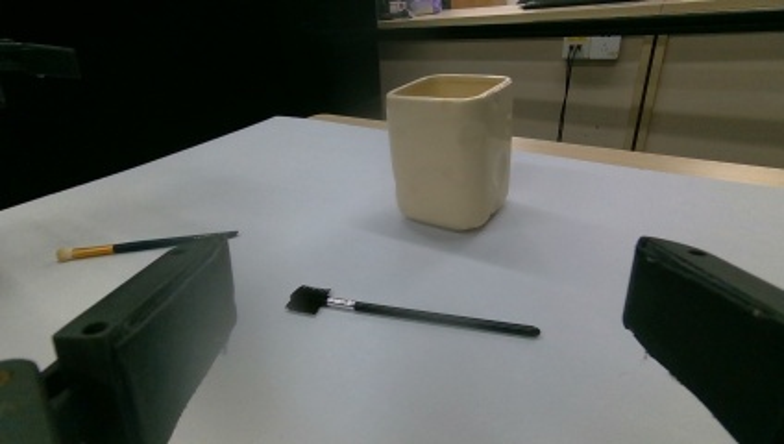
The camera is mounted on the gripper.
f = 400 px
(1) Judging by the image, how wide do you think the beige cup is (cm)? A rough figure will do. Say it as you would aloud.
Solution: Ten centimetres
(2) How far are the beige cup located at column 448, row 110 and the brush located at column 311, row 298 from each other (cm)? A rough figure will do. Say it as you would aloud.
Solution: Sixteen centimetres
(3) Give the true size of the beige cup along its longest axis. Answer in cm. A rough figure will do. Say it as you would aloud.
Solution: Thirteen centimetres
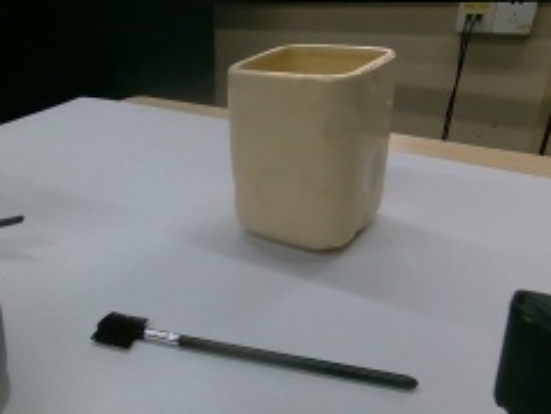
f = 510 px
(4) Judging by the image, how wide do you think the cup is (cm)? A rough figure will do. Say it as you would aloud.
Solution: Ten centimetres
(5) How far are the cup located at column 308, row 91 and the brush located at column 124, row 329 from each other (cm)? A rough figure will do. Say it as you would aloud.
Solution: Sixteen centimetres
(6) Give the true size of the cup along its longest axis. Answer in cm. A rough figure will do. Say it as you would aloud.
Solution: Fourteen centimetres
